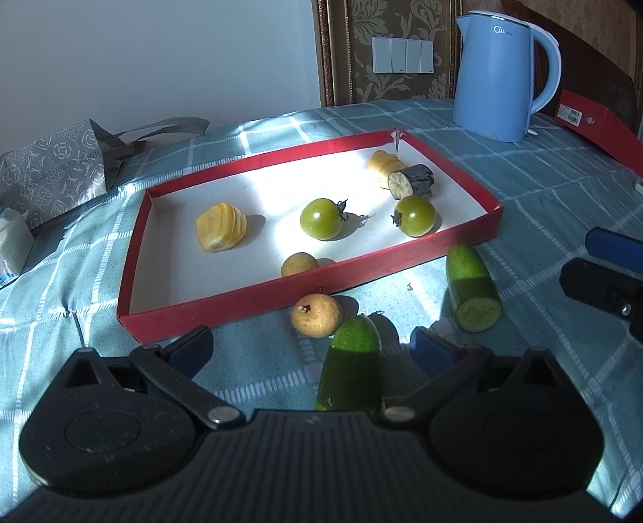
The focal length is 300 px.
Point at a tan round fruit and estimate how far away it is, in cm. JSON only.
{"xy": [317, 314], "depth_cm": 17.5}
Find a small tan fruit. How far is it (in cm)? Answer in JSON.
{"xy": [299, 265], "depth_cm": 19.8}
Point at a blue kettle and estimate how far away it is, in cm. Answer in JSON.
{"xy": [500, 72], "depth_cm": 35.2}
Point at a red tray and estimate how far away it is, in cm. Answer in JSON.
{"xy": [402, 263], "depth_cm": 21.0}
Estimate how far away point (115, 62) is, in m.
0.446
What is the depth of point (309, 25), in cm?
49.7
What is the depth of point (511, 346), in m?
0.164
